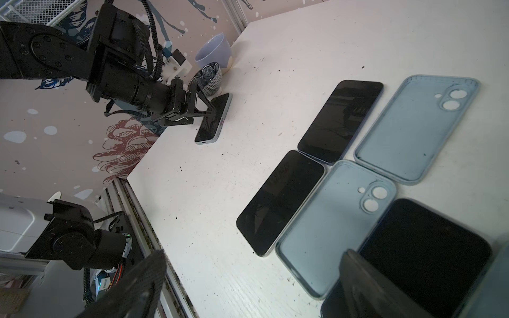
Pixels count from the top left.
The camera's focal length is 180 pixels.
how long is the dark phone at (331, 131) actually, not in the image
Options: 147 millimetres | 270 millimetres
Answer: 147 millimetres
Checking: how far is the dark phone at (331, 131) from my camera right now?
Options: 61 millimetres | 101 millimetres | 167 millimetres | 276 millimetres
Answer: 276 millimetres
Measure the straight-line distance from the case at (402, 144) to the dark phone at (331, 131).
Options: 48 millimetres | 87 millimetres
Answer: 87 millimetres
